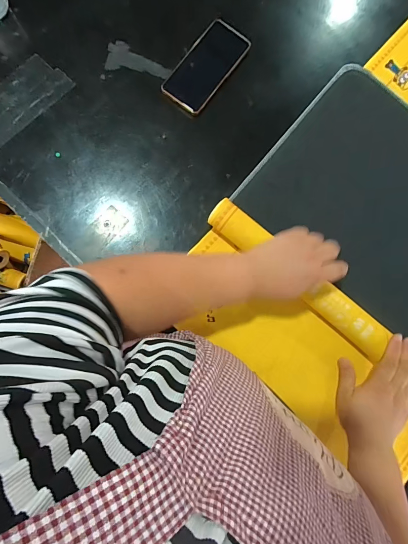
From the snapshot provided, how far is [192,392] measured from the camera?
20.1cm

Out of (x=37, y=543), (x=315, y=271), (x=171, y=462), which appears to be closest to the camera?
(x=37, y=543)

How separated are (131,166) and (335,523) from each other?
50.4cm

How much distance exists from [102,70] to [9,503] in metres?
0.588

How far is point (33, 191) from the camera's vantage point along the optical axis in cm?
47.4

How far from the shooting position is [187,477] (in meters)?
0.153

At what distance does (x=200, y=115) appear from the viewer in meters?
0.501

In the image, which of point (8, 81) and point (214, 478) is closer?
point (214, 478)

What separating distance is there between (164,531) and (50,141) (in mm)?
541

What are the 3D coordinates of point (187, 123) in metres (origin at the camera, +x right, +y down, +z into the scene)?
(-0.029, -0.253, 0.499)

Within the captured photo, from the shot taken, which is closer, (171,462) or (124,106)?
(171,462)

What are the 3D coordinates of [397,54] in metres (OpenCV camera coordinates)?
(0.360, -0.405, 0.546)

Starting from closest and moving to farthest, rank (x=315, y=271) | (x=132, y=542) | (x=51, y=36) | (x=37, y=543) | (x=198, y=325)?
(x=37, y=543) → (x=132, y=542) → (x=315, y=271) → (x=198, y=325) → (x=51, y=36)

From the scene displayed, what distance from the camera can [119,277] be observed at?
30.5cm

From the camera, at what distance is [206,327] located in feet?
1.526

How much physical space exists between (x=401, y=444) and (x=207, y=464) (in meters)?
0.478

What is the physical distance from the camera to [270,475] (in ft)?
0.626

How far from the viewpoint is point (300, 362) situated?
480 mm

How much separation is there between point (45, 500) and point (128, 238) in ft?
1.294

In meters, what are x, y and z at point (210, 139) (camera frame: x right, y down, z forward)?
(0.011, -0.226, 0.500)

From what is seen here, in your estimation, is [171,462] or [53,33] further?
[53,33]

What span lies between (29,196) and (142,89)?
261 mm

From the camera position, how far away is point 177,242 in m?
0.479
